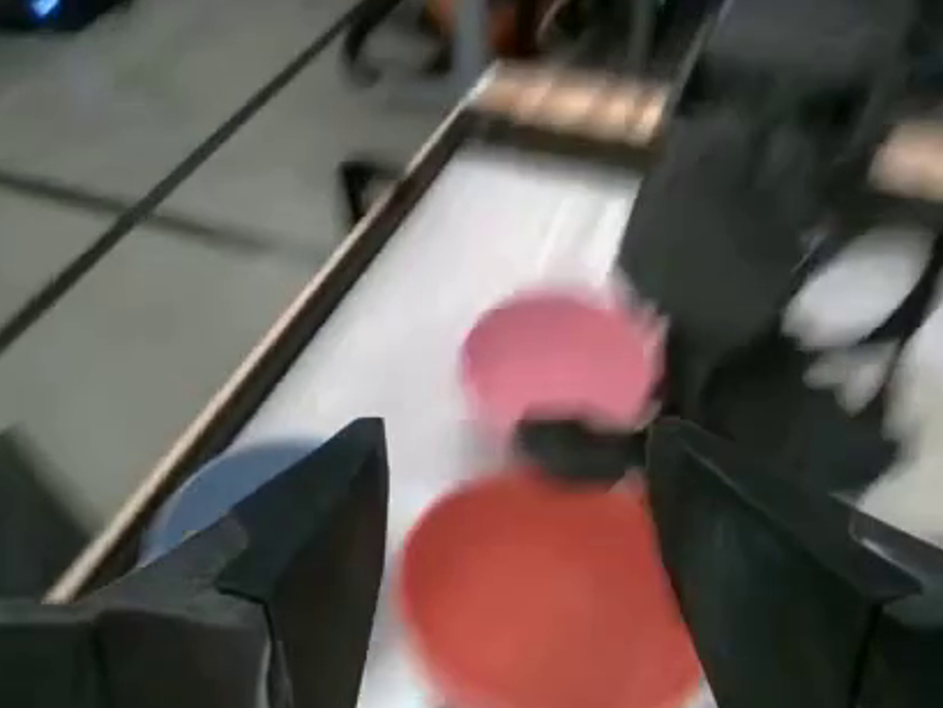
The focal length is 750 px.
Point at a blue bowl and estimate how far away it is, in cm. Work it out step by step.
Position in the image: (247, 467)
Opposite edges: (144, 542), (282, 441)
Size in the image = sqrt((282 - 144)^2 + (542 - 441)^2) = 171 px
Actual size: about 11.2 cm
Depth = focal length * actual size / size in the image = 750 * 11.2 / 171 = 49.1 cm
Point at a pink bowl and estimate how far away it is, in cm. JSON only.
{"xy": [561, 360], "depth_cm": 62.7}
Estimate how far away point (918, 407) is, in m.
0.538
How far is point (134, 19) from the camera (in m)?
3.889
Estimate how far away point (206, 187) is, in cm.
270.1
